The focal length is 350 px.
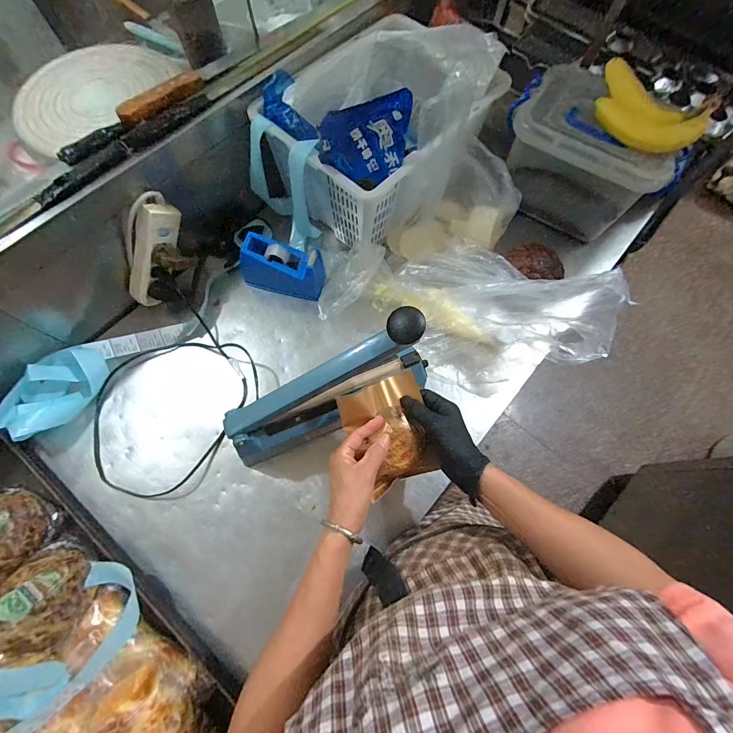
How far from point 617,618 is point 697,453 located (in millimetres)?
1578

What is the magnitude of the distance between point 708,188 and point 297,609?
2.704m

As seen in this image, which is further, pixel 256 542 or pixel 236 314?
pixel 236 314

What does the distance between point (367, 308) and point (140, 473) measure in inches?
17.53

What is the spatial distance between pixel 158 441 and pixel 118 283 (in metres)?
0.287

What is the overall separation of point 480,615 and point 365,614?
15.0 cm

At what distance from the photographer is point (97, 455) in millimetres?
528

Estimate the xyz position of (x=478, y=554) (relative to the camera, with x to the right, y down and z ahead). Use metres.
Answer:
(0.120, 0.203, 0.375)

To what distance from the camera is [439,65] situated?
516 mm

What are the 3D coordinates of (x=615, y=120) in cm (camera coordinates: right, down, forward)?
(40.4, -39.8, 56.4)

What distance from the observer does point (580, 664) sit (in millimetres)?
197

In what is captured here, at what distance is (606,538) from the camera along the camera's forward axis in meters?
0.333

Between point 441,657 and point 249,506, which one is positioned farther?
point 249,506

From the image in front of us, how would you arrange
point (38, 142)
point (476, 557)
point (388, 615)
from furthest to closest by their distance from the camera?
point (38, 142) → point (476, 557) → point (388, 615)

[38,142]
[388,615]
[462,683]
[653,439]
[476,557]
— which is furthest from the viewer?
[653,439]

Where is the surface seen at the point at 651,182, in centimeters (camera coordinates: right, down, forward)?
(44.5, -28.8, 54.5)

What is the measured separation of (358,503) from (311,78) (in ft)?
1.823

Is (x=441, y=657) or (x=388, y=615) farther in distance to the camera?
(x=388, y=615)

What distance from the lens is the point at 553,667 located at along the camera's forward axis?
203mm

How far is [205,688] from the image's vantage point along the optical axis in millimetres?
421

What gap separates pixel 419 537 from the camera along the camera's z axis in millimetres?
438

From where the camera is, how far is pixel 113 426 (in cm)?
54.9

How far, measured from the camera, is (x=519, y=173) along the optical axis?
668 mm
